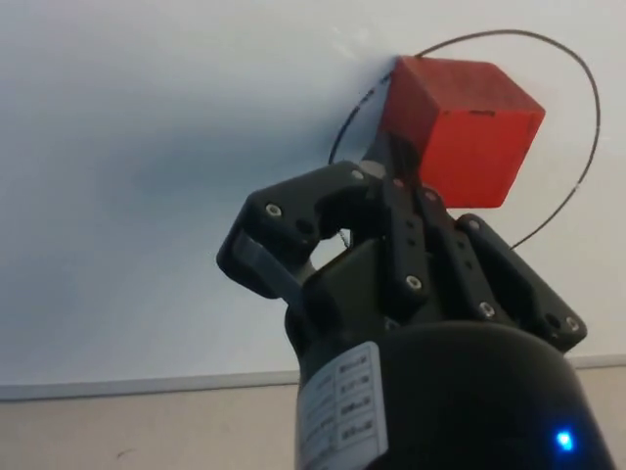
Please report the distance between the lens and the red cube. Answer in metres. 0.234
